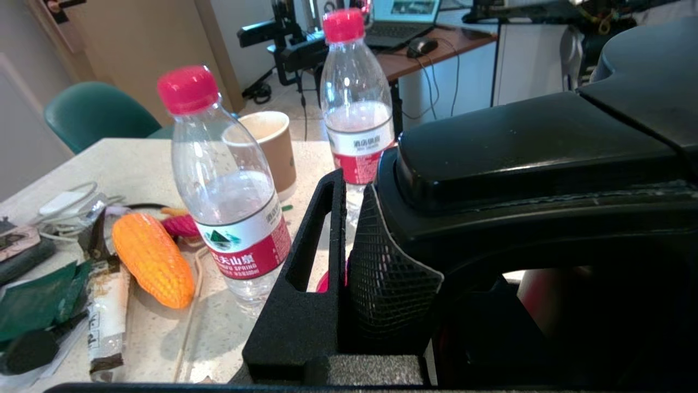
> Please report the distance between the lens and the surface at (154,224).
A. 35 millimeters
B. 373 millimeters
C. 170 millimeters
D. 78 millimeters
B. 373 millimeters
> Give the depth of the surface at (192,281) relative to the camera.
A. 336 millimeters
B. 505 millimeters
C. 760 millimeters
A. 336 millimeters
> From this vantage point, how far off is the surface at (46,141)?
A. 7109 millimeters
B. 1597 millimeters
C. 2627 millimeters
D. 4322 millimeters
B. 1597 millimeters
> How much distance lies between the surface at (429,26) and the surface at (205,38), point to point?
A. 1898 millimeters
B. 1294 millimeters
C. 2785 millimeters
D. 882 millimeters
A. 1898 millimeters
